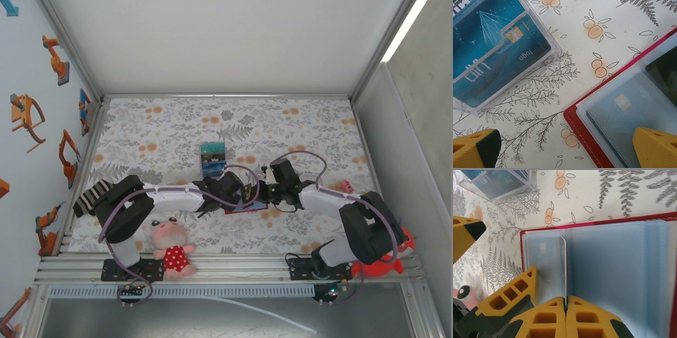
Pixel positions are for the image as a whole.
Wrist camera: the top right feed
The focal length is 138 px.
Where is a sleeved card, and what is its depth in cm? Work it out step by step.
Pixel: (623, 105)
Edge pixels: (605, 140), (664, 96)
Apparent size = √((664 - 605)² + (140 - 96)²) = 74 px
True size ≈ 5.2 cm
Distance = focal length · true size / apparent size = 138 · 5.2 / 74 = 9.7 cm
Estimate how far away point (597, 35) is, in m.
0.12
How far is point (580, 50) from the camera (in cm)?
12.2
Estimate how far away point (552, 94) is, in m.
0.12
